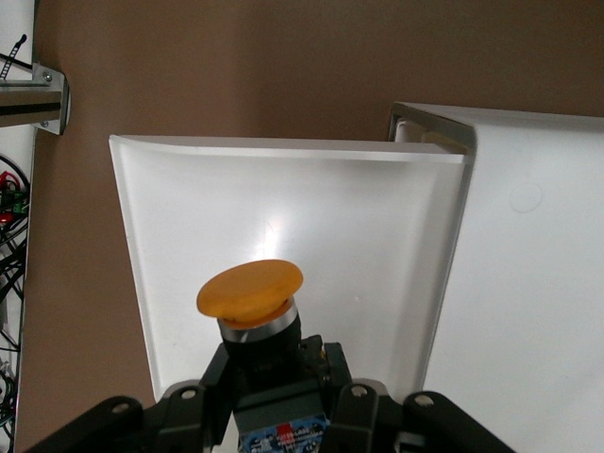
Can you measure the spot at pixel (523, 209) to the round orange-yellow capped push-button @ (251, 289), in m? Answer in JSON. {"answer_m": 0.14}
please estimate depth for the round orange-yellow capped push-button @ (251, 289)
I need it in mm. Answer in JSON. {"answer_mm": 129}
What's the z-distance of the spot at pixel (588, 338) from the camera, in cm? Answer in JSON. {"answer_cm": 21}
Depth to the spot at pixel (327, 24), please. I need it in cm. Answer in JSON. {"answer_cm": 41}
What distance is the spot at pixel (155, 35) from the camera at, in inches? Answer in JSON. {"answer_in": 17}
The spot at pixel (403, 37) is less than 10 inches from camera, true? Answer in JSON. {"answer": false}
